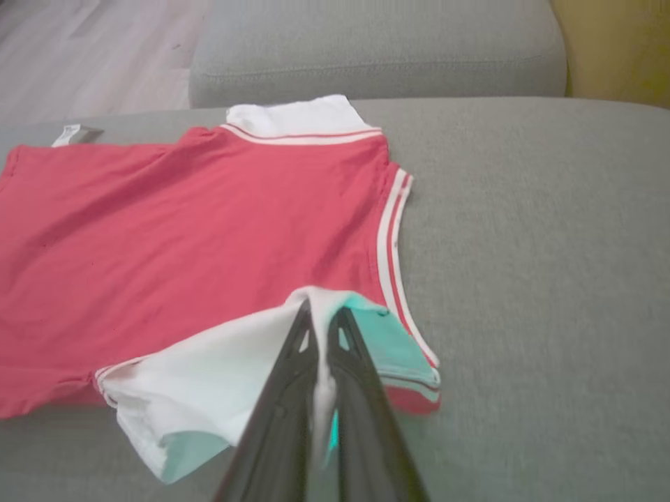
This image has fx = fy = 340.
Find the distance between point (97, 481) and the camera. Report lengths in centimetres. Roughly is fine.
20
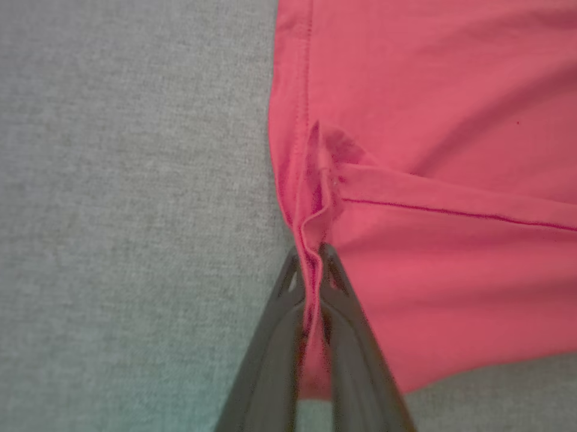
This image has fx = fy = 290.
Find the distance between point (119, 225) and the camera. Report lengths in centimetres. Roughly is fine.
11
